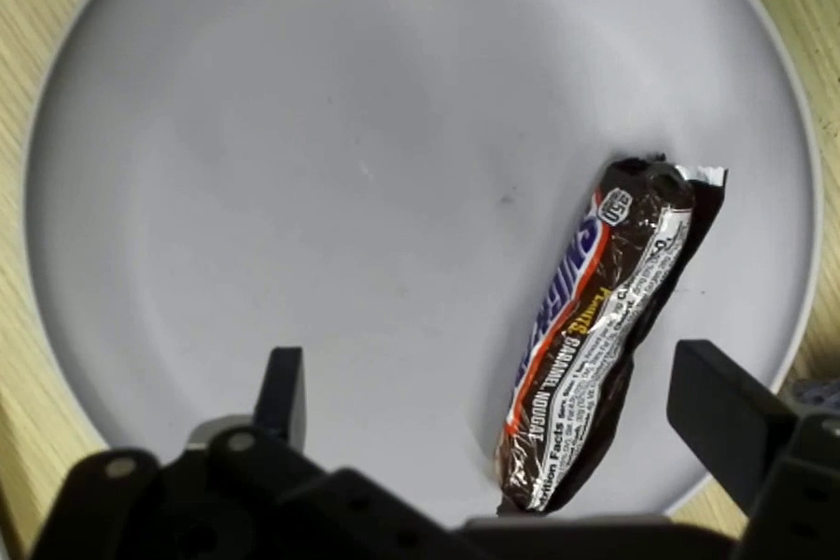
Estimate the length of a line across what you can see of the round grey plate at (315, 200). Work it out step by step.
Physical size ≈ 26.6 cm
Edges: (27, 245), (819, 245)
Size in pixels = 819 - 27 = 792 px
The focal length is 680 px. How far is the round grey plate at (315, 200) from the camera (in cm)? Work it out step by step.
Depth = focal length * physical size / size in pixels = 680 * 26.6 / 792 = 22.8 cm
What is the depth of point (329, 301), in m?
0.250
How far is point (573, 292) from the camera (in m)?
0.217
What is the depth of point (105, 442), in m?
0.262
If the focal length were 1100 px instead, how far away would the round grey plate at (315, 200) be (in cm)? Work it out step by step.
Depth = focal length * physical size / size in pixels = 1100 * 26.6 / 792 = 36.9 cm
